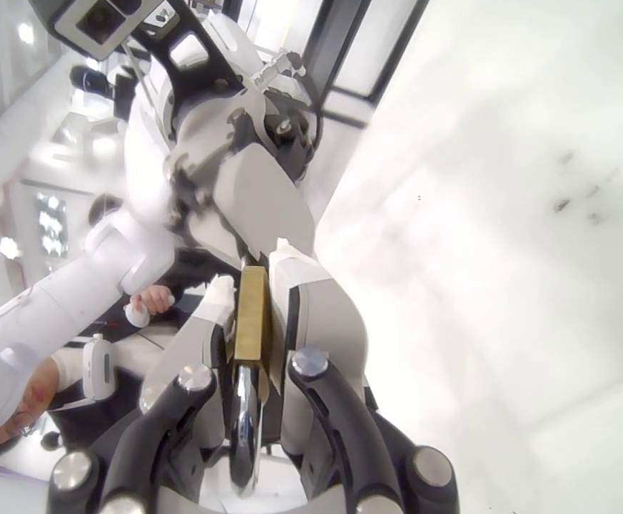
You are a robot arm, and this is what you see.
(1) Which is farther out, the spot at pixel (61, 115) or the spot at pixel (96, 8)?
Solution: The spot at pixel (61, 115)
(2) Need depth of the spot at pixel (45, 219) from the camera. Give it in centimetres.
Solution: 427.4 cm
(3) depth of the spot at pixel (222, 59)
Give it in centimetres.
Solution: 22.0 cm
(4) Along the viewing direction, how far away is the spot at pixel (129, 493) in centimetres?
Solution: 5.5 cm
(5) Determine whether the spot at pixel (391, 34) or the spot at pixel (520, 107) is closer to the camera.
Solution: The spot at pixel (520, 107)
(6) What is the distance between the spot at pixel (96, 8) and the spot at pixel (61, 115), measured point to point in centimetres?
Solution: 550.2 cm
(7) Estimate the real-world distance between the spot at pixel (45, 219) and the spot at pixel (520, 107). Give it in centimetres.
Solution: 550.8 cm
